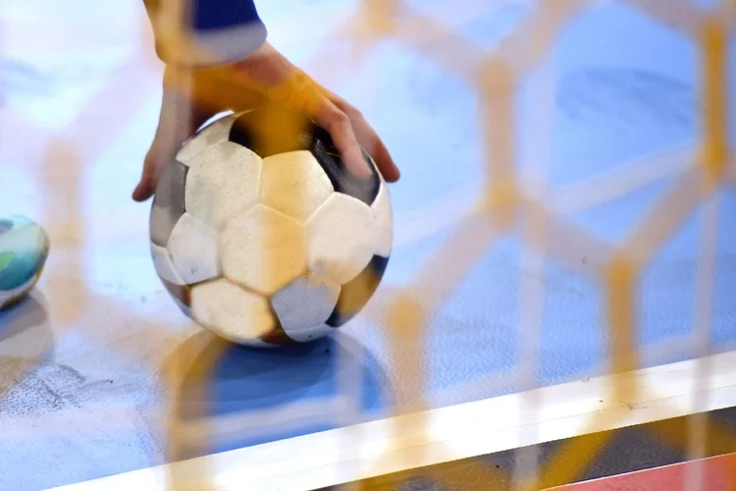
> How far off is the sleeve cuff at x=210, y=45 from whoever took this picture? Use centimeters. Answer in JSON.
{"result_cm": 106.4}
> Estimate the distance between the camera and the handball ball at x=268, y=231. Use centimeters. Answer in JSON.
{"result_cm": 101.5}
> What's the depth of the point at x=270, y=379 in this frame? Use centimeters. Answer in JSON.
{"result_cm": 106.6}
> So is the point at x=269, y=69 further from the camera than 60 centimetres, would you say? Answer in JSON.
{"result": true}
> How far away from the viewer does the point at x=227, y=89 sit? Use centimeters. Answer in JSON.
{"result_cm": 108.9}
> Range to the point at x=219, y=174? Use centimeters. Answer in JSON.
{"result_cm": 103.3}
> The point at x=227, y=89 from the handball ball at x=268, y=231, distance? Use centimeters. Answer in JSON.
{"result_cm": 14.0}
